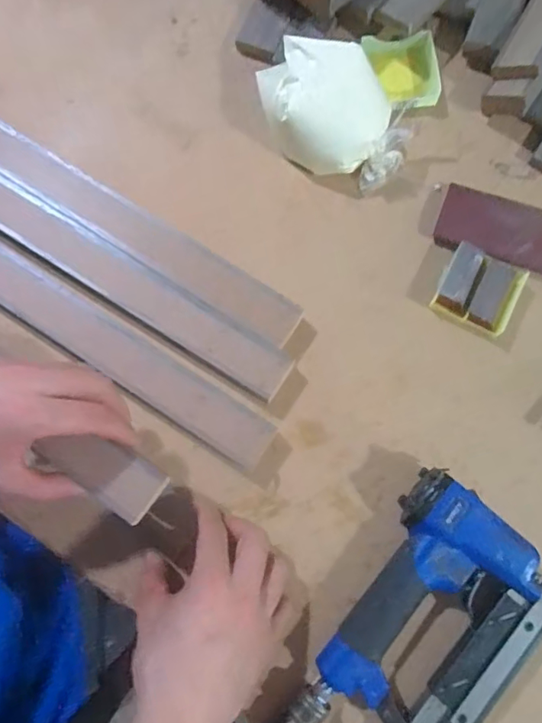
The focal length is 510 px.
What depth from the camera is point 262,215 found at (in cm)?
46.7

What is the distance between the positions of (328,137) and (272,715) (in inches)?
18.31

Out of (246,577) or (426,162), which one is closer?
(246,577)

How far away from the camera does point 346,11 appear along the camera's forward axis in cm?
48.2

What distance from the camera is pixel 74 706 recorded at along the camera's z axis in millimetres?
428

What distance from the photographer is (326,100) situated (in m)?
0.432

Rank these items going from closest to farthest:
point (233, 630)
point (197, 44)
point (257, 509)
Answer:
1. point (233, 630)
2. point (257, 509)
3. point (197, 44)

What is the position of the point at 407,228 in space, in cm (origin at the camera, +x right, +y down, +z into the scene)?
(12.3, -11.9, 46.0)

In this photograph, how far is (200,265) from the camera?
0.440 metres

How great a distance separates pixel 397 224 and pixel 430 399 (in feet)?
0.533

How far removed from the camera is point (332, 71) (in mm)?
431

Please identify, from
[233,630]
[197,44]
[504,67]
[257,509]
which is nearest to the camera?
[233,630]

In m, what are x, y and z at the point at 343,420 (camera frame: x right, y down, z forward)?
(0.061, 0.050, 0.419)

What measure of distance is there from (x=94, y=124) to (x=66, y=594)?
0.436 m

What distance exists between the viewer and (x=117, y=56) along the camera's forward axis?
50.9 centimetres

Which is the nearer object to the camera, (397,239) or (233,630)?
(233,630)

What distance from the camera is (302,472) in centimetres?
40.9

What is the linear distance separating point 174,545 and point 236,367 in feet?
0.486

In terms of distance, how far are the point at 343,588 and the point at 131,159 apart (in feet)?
1.365

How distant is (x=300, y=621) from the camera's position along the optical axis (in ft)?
1.262

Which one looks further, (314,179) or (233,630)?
(314,179)

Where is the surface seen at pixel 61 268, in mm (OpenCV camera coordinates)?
(-173, -76, 431)

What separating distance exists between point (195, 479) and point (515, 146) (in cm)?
42.0
